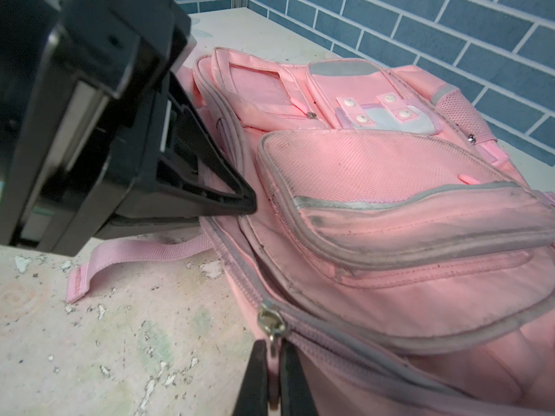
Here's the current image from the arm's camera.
If the image were cropped to keep only x >= width / 2, would the part of the bag at (x=416, y=269) be cut out?
Answer:
no
Would cropping away the left half of this picture keep the part of the bag at (x=416, y=269) in view?
Answer:
yes
